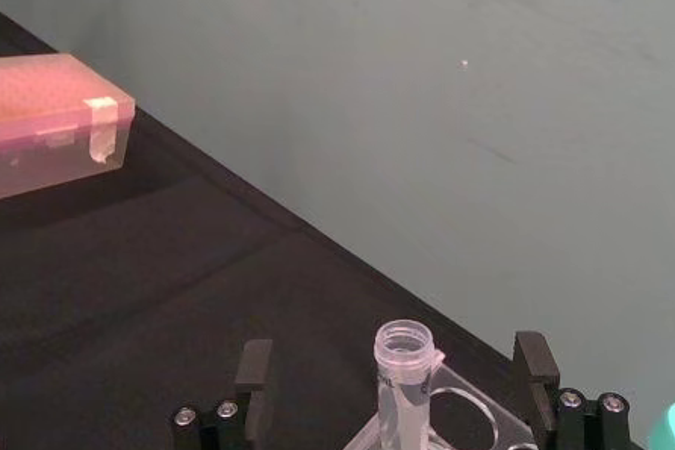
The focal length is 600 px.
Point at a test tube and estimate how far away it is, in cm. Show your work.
Location: (403, 343)
Opposite edges: (379, 399), (429, 397)
Size in pixels = √((429 - 379)² + (399 - 397)²) = 50 px
Physical size ≈ 1.5 cm
Distance = focal length · physical size / size in pixels = 600 · 1.5 / 50 = 18.0 cm
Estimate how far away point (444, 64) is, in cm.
73.9
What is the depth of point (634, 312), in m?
0.69
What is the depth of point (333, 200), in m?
0.88
